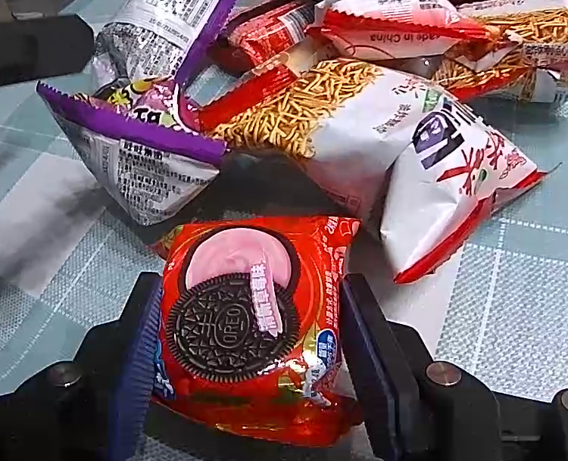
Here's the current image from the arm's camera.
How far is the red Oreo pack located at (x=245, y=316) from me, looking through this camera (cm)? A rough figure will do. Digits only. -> 11
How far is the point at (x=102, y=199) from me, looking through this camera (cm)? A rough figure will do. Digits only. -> 21
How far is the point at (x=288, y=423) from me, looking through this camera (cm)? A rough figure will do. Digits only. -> 10
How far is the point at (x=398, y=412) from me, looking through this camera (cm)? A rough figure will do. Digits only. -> 7
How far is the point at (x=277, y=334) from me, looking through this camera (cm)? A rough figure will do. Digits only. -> 10
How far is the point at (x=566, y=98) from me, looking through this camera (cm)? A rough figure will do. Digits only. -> 15
